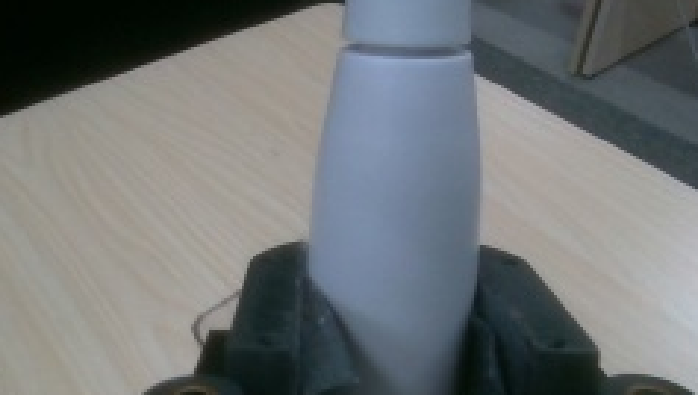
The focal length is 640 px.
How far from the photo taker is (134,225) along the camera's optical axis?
424 millimetres

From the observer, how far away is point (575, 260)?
0.403 m

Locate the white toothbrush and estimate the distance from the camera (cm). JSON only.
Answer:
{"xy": [393, 263], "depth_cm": 8.4}

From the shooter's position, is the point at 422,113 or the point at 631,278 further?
the point at 631,278

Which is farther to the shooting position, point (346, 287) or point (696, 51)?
point (696, 51)

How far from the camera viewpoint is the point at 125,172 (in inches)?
18.44

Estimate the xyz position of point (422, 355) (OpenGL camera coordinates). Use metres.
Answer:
(0.010, -0.022, -0.087)

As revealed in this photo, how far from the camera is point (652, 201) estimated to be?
44.5 cm

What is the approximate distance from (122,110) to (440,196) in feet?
1.627

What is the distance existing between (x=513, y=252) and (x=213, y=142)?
0.239 meters

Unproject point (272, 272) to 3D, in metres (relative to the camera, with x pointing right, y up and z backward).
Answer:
(-0.011, -0.011, -0.091)

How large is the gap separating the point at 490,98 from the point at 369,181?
0.480m

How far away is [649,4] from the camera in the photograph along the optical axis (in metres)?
1.711

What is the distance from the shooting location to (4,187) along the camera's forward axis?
1.498 ft

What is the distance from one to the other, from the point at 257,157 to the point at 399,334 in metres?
0.407

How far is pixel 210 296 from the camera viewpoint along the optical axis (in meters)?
0.378

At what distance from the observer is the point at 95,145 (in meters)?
0.494

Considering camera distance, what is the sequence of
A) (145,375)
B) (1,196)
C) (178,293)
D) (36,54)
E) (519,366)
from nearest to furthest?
1. (519,366)
2. (145,375)
3. (178,293)
4. (1,196)
5. (36,54)
